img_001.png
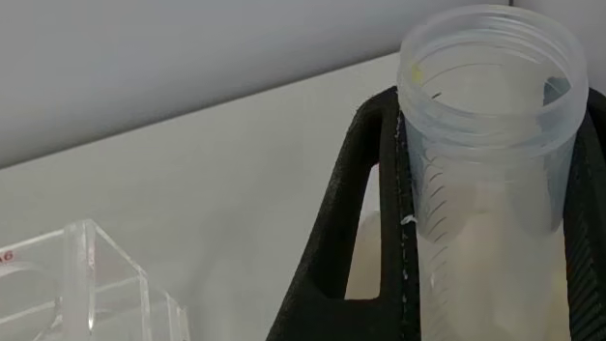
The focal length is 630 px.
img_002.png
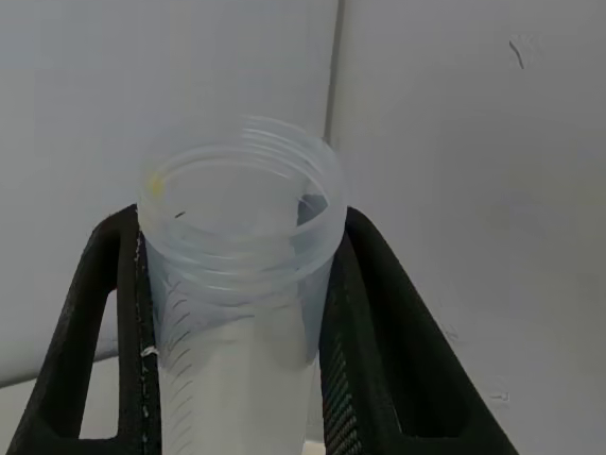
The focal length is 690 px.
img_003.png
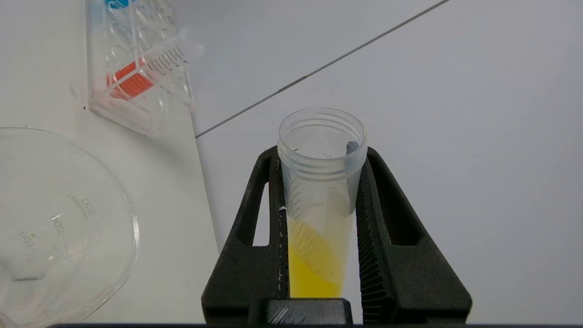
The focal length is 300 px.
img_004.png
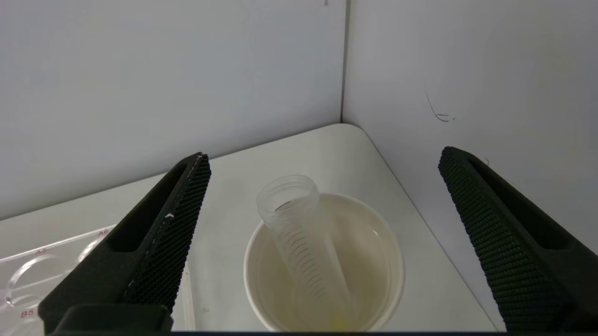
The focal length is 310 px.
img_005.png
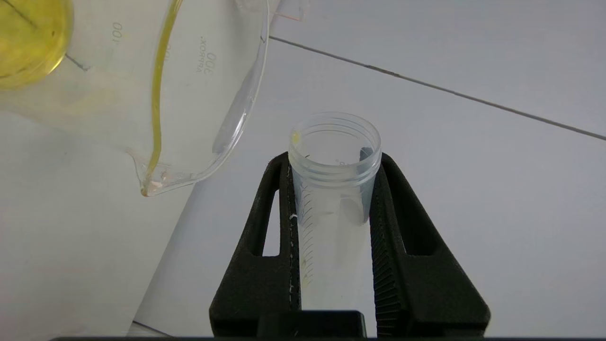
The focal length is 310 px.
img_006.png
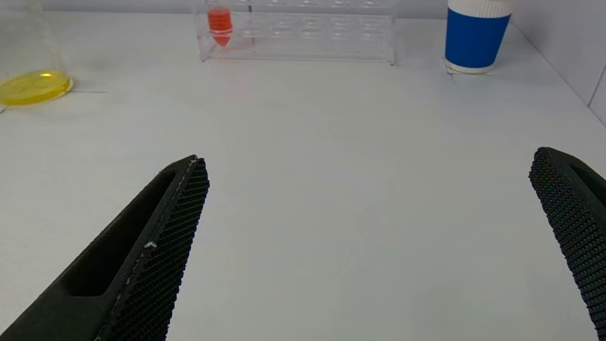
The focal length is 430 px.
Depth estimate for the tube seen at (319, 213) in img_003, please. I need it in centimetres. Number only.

9.7

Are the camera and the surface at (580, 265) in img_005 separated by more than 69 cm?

No

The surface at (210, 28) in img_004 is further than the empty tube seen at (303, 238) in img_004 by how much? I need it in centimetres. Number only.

6.4

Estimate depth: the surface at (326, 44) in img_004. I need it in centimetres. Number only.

27.7

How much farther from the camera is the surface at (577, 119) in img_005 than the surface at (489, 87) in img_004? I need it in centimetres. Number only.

25.3

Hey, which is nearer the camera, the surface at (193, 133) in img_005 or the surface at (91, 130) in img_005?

surface at (91, 130) in img_005

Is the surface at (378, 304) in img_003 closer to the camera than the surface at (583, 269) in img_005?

Yes

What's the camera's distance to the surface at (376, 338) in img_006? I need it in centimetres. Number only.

22.8

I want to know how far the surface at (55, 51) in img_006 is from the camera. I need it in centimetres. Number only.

46.0

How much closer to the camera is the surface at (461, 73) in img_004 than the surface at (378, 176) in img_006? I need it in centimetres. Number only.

18.0

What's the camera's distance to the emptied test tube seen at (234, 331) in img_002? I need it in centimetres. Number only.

15.3

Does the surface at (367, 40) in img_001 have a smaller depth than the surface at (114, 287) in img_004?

No

